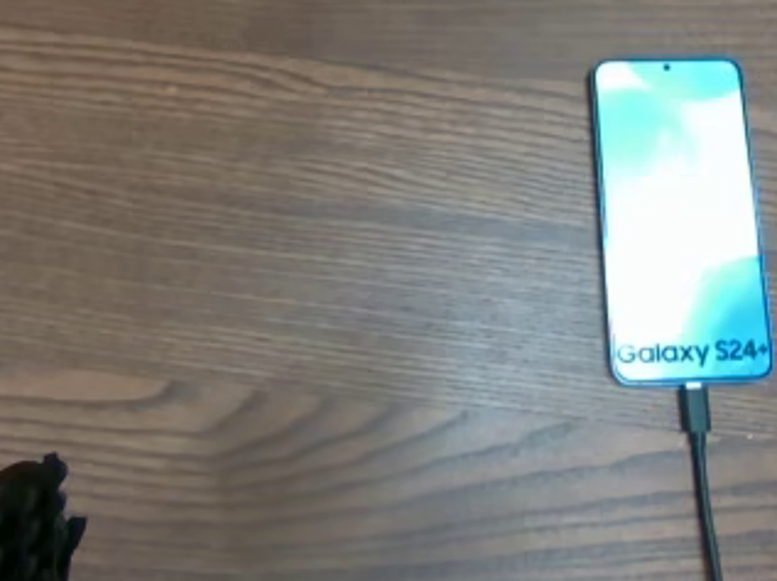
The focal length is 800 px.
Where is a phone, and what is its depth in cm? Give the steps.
Location: (687, 312)
Endpoints: (666, 61), (694, 381)
Apparent size = √((694 − 666)² + (381 − 61)²) = 321 px
Real size ≈ 15.6 cm
Distance from the camera = focal length × real size ÷ apparent size = 800 × 15.6 ÷ 321 = 38.9 cm
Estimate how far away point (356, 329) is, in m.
0.369
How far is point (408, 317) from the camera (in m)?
0.371
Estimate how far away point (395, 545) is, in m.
0.350
